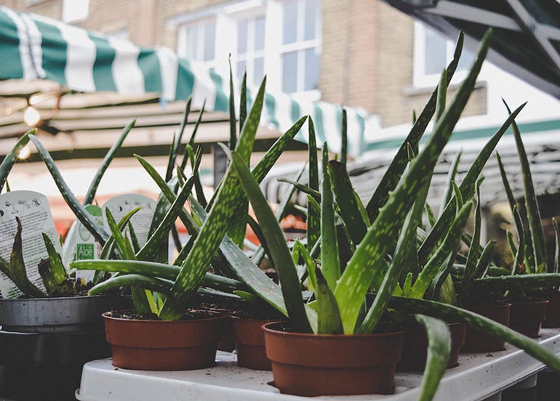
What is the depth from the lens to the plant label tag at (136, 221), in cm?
85.8
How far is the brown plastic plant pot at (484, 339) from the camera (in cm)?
71.6
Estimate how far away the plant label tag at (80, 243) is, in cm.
89.7
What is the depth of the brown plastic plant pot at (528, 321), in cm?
83.3
